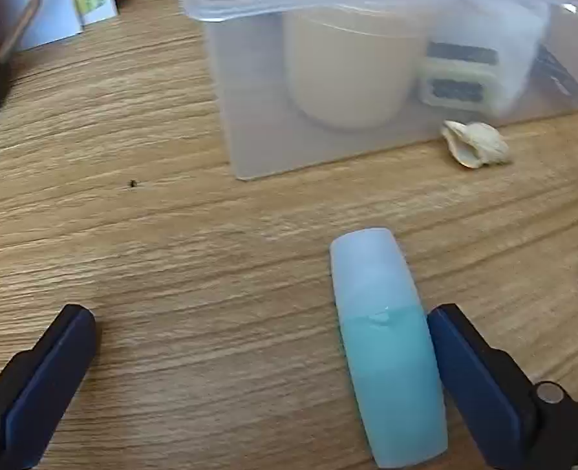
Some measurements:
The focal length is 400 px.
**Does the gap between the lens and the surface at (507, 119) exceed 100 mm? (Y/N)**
Y

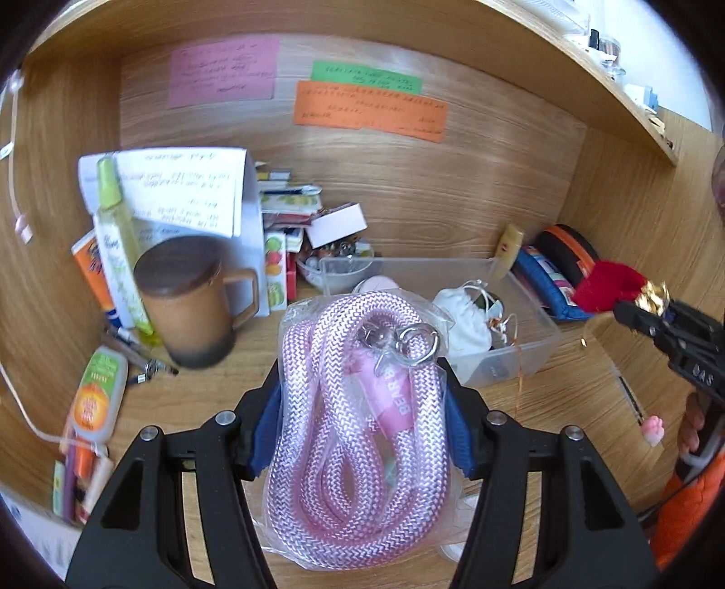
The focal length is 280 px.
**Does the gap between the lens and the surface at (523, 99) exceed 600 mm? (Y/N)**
N

